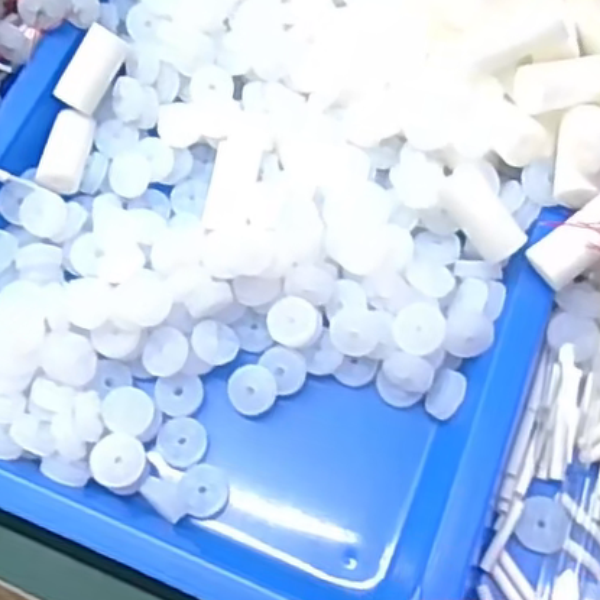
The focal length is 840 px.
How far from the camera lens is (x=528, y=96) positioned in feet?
1.17

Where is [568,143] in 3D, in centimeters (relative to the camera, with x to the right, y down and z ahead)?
(11.1, -6.5, 35.2)

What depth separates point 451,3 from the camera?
38.6 cm

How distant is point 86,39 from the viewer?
39.2 centimetres

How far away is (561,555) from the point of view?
33.5cm

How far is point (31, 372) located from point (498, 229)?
0.20 meters

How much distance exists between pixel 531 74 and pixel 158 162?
172mm

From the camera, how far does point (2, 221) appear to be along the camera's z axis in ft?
1.25

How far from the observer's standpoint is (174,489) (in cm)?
34.4

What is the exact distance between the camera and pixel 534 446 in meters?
0.35

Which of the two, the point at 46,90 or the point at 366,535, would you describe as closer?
the point at 366,535

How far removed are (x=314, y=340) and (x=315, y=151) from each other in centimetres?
8.8

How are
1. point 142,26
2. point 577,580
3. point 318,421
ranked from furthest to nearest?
point 142,26, point 318,421, point 577,580

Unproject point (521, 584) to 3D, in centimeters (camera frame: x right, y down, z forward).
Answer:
(8.4, 10.9, 33.2)

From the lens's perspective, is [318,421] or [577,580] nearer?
[577,580]

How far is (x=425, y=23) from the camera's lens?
0.39 m

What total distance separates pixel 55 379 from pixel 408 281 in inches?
6.05

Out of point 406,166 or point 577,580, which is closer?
point 577,580

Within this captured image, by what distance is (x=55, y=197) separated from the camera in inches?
14.92

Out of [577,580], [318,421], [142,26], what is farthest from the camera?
[142,26]

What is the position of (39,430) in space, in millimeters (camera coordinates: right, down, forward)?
(-107, 53, 341)

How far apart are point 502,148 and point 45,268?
0.21m

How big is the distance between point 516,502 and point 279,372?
0.355ft
